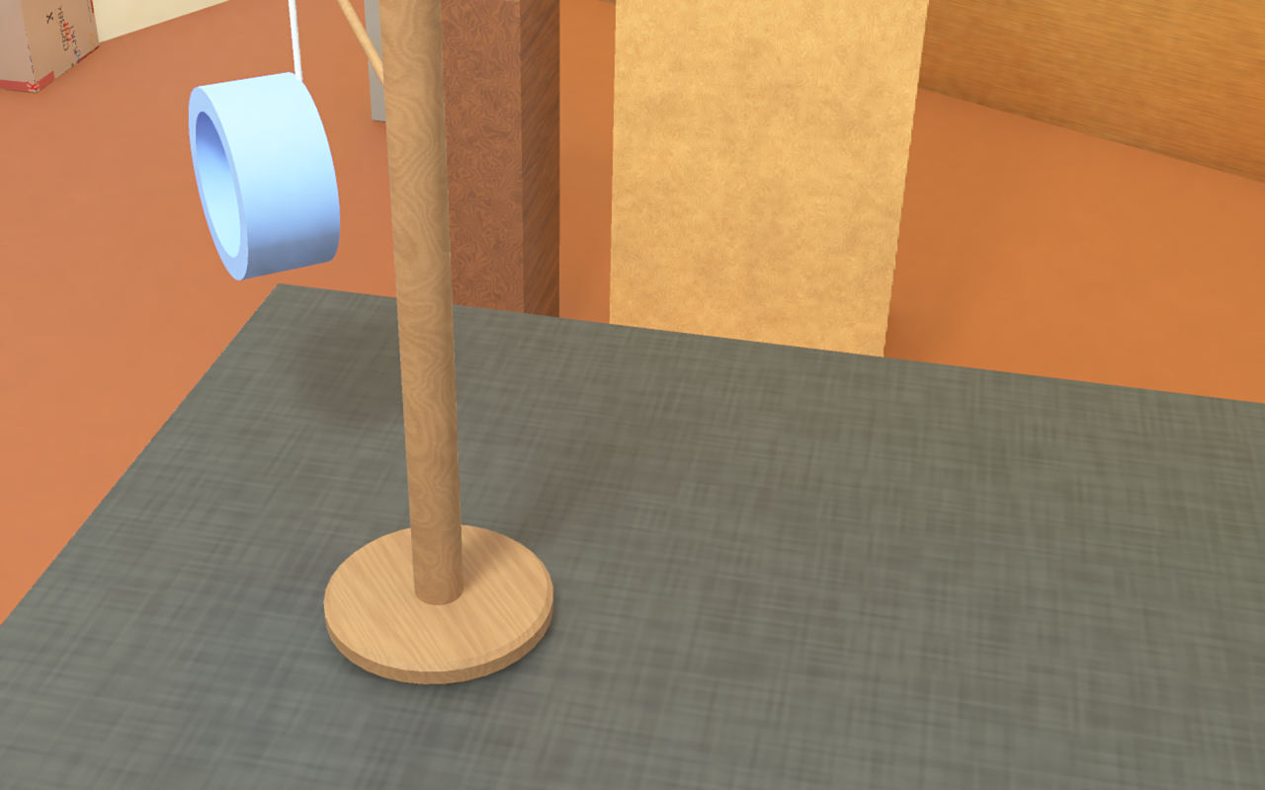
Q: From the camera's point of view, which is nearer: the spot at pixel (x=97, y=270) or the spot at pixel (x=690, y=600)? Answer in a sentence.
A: Of the spot at pixel (x=690, y=600) and the spot at pixel (x=97, y=270), the one nearer the lens is the spot at pixel (x=690, y=600).
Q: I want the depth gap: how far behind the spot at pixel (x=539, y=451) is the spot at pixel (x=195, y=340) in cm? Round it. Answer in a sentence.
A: The difference in camera distance, the spot at pixel (x=195, y=340) minus the spot at pixel (x=539, y=451), is 140 centimeters.
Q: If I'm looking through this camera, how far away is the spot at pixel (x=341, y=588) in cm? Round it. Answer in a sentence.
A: From the lens, the spot at pixel (x=341, y=588) is about 82 centimeters away.
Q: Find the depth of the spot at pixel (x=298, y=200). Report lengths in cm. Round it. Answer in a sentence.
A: Along the camera's viewing axis, the spot at pixel (x=298, y=200) is 80 centimeters out.
